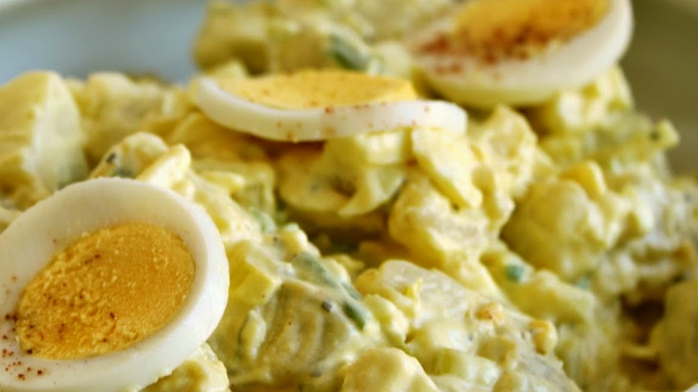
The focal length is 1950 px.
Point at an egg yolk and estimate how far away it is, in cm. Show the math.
Position in the image: (319, 88)
Edges: (224, 88), (412, 88)
Span in the image = 412 - 224 = 188 px
True span: about 3.6 cm
Distance from the camera = focal length * true span / span in the image = 1950 * 3.6 / 188 = 37.3 cm
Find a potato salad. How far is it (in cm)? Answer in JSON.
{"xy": [285, 256], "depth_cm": 34.0}
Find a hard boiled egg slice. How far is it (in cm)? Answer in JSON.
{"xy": [90, 296], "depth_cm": 32.4}
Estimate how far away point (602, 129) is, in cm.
40.6
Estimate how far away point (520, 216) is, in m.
0.378
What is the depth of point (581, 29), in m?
0.408
